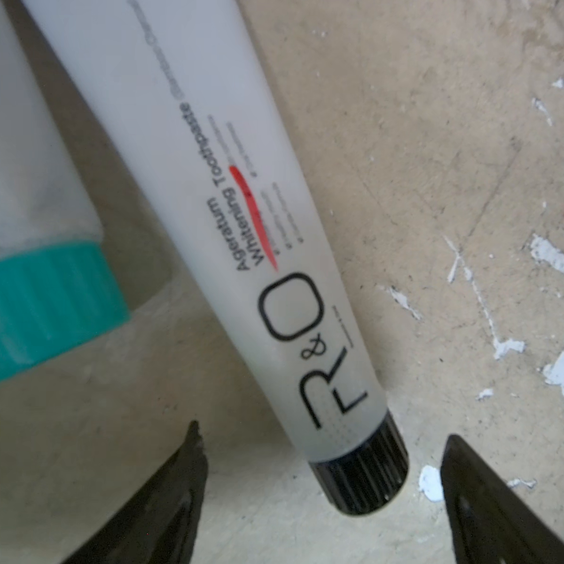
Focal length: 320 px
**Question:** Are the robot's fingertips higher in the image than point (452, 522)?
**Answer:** yes

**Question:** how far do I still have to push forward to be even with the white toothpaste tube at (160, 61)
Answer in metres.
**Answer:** 0.026 metres

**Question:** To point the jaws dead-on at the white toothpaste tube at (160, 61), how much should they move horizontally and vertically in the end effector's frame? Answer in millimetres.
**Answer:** 40 millimetres to the left / 97 millimetres up

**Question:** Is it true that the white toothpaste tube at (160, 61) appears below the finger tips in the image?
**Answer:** no

